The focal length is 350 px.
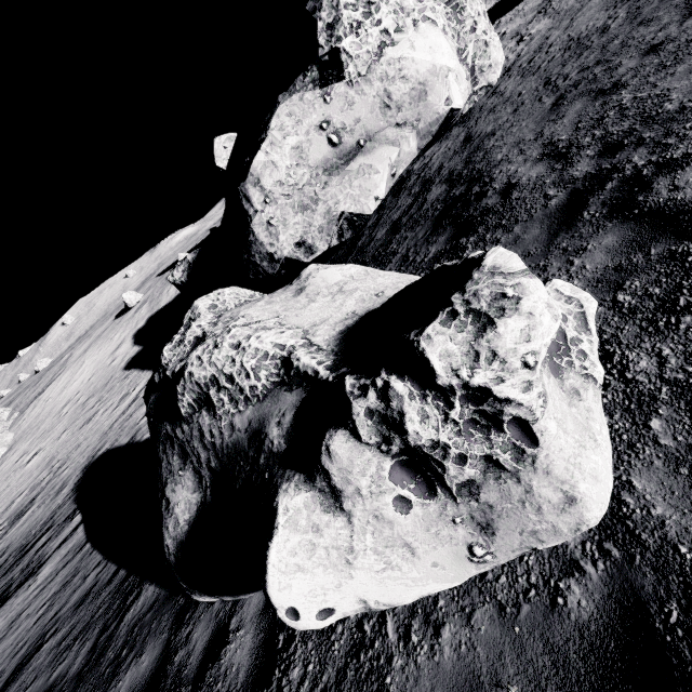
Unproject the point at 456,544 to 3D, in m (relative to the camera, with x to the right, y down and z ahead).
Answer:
(0.78, 1.40, 2.44)

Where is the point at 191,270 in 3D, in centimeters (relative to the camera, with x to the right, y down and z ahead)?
(-854, -416, 1917)

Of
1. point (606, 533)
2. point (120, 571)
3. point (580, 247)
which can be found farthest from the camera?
point (120, 571)

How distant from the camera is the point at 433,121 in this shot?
41.9 ft

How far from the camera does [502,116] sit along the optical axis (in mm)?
11602

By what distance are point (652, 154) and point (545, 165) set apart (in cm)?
236

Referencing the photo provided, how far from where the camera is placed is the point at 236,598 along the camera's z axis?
424 cm

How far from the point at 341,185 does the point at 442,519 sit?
1322 cm

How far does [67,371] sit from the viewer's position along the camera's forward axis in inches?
1534

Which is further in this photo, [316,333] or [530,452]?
[316,333]

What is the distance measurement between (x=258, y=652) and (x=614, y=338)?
4767 millimetres

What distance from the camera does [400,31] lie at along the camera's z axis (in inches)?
470

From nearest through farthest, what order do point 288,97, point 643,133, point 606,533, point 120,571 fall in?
1. point 606,533
2. point 643,133
3. point 120,571
4. point 288,97

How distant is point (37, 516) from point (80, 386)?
18731 millimetres

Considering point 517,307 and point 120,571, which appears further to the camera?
point 120,571

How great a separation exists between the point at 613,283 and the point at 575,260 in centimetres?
81

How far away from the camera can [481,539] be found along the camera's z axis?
7.79 ft

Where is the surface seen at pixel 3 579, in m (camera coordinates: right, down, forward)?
(-14.19, 9.66, 14.34)

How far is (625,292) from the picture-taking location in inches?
142

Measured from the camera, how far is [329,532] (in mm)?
2568

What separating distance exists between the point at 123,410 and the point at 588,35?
30.0m

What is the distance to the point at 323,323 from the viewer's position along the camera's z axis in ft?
12.9

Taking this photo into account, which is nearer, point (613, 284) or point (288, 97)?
point (613, 284)
